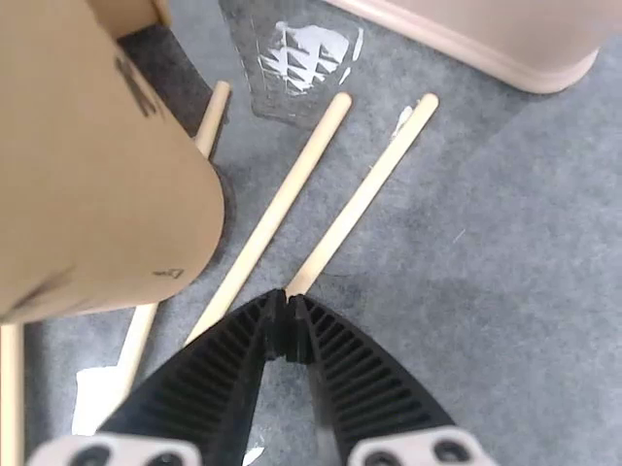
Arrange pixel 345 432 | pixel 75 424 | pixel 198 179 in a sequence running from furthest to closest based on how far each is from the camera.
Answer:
1. pixel 75 424
2. pixel 198 179
3. pixel 345 432

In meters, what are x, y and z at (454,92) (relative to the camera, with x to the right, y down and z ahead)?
(0.044, -0.046, 0.144)

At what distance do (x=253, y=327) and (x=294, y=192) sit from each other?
0.148ft

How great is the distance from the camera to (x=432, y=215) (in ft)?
0.458

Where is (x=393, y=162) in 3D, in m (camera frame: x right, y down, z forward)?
(0.023, -0.022, 0.136)

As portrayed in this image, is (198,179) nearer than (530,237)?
Yes

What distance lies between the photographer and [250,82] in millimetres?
142

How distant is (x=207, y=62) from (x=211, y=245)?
0.060 metres

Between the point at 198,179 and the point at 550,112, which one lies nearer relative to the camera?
the point at 198,179

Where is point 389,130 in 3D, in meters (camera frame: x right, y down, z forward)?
(0.022, -0.033, 0.142)

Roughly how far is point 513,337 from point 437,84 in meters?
0.084

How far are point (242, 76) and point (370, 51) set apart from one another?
0.043 meters

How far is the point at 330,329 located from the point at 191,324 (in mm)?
50

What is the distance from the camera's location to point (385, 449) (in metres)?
0.070

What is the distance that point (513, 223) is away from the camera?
0.459 ft

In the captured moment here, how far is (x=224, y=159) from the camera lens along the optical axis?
0.139 metres

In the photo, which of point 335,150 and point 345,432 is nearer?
point 345,432

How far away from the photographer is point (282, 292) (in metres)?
0.130

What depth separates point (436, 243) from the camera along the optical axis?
0.139 metres

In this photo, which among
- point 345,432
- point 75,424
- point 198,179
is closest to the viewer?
point 345,432

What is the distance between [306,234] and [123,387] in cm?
7.0

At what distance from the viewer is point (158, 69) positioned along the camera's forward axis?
0.465 feet

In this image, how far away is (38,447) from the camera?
129 mm
